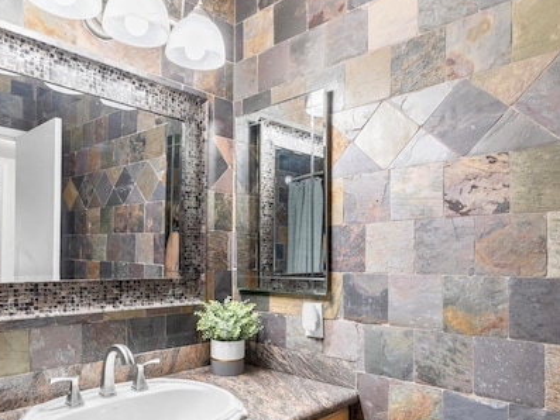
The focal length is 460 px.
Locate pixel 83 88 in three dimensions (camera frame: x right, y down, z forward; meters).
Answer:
(-0.66, -0.41, 1.51)

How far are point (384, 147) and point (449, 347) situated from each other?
2.17ft

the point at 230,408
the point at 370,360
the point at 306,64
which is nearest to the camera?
the point at 230,408

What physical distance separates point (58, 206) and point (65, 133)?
0.24 metres

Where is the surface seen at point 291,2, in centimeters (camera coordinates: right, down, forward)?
(3, -82, 190)

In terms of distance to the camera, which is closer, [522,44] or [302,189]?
[522,44]

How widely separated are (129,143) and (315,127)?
688 mm

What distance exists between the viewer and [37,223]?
1.37m

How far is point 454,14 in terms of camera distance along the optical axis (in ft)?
4.86

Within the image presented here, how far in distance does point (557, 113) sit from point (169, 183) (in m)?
1.24

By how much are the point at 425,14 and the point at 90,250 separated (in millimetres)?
1315

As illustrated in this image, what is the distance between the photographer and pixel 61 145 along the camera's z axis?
57.5 inches

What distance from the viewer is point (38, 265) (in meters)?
1.35

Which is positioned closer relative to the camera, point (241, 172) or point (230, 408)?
point (230, 408)

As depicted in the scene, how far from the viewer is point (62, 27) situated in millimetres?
1486

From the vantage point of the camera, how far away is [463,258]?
1.39m

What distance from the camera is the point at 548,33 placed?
1321 millimetres

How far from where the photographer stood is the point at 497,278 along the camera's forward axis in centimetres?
133

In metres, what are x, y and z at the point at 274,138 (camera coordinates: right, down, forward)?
(-0.03, -0.29, 1.91)

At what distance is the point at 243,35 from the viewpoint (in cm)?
207

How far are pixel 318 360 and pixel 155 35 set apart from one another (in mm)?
1256

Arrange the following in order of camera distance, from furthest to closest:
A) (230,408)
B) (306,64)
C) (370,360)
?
(306,64) → (370,360) → (230,408)

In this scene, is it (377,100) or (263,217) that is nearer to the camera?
(377,100)
